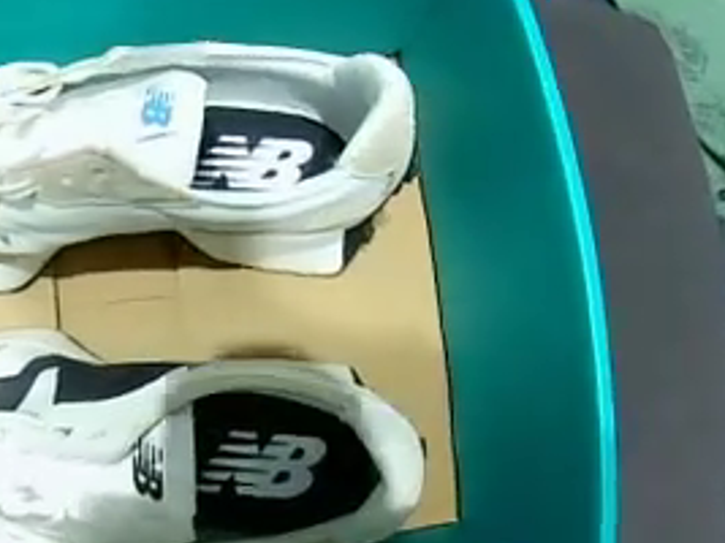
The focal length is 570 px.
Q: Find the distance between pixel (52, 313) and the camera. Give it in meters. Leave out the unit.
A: 0.27
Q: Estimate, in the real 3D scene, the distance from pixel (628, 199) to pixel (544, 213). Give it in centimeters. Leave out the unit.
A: 22
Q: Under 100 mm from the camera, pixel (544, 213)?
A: No
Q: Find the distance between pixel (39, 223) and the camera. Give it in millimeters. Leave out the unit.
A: 207
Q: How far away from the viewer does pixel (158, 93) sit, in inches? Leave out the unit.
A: 8
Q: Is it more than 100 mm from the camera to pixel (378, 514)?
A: Yes
